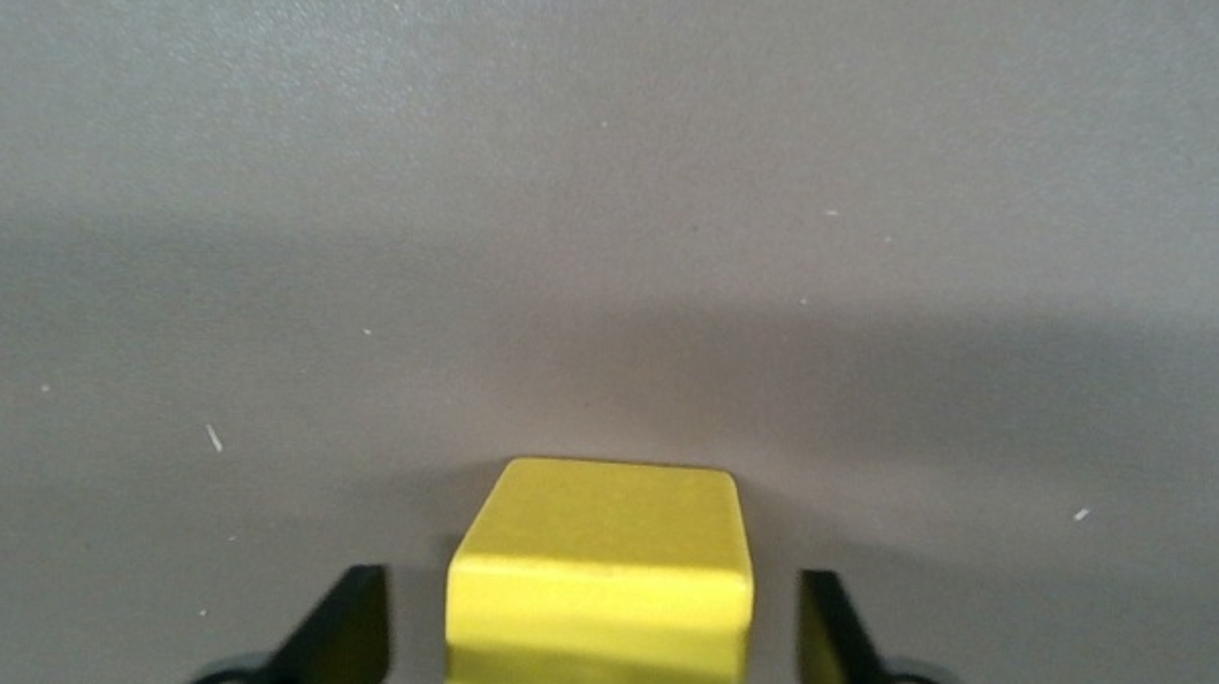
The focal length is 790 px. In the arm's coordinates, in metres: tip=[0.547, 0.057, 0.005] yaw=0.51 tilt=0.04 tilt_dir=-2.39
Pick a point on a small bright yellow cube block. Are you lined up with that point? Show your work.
Small bright yellow cube block: pixel (600, 573)
Going straight down, the gripper lands at: (601, 597)
Gap right in the image: about 0.004 m
Gap up in the image: about 0.022 m
Image right, in the arm's axes = (cos(yaw), sin(yaw)) = (cos(0.51), sin(0.51)) = (0.873, 0.488)
Image up, in the arm's axes = (-sin(yaw), cos(yaw)) = (-0.488, 0.873)
Move = gap right * image right + gap up * image up = 0.004 * (0.873, 0.488) + 0.022 * (-0.488, 0.873) = (-0.007, 0.021) m
Target = tip + move = (0.547, 0.057) + (-0.007, 0.021) = (0.540, 0.078) m
Length of the move = sqrt((-0.007)^2 + 0.021^2) = 0.022 m
Lined up (within 0.02 m)? 0.022 >= 0.02, so no
